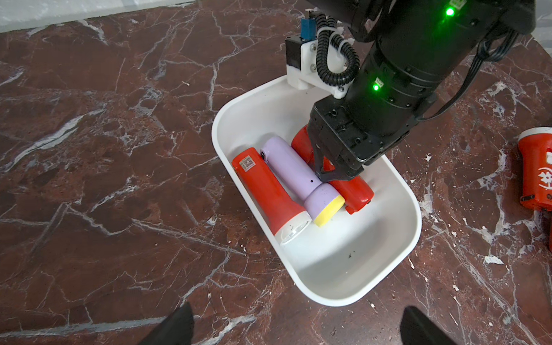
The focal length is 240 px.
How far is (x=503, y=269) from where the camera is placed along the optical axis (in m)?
0.298

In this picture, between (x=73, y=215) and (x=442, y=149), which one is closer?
(x=73, y=215)

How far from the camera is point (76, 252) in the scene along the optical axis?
283mm

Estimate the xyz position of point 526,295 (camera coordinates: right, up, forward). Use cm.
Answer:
(33.8, -15.5, 28.7)

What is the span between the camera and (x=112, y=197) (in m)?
0.308

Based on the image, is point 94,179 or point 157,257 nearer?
point 157,257

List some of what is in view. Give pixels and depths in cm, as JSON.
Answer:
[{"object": "long red torch", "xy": [267, 189], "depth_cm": 28.2}, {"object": "lavender yellow-rimmed torch", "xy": [298, 168], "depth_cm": 29.9}, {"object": "shallow white plastic tray", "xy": [344, 262], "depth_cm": 28.9}, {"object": "stubby red flashlight", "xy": [355, 191], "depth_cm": 28.9}]

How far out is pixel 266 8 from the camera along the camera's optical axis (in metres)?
0.448

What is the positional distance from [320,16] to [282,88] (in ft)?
0.327

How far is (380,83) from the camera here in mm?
172

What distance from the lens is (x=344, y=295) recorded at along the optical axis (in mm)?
225

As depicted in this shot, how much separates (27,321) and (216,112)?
0.966 feet

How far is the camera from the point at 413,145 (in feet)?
1.190

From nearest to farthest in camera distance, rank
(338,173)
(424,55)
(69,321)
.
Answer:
(424,55)
(338,173)
(69,321)

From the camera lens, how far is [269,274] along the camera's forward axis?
283 mm

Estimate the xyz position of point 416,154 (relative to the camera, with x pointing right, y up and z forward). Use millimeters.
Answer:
(221, 25, 357)

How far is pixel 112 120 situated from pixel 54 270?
7.10 inches

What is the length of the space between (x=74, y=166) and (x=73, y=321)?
16.7cm
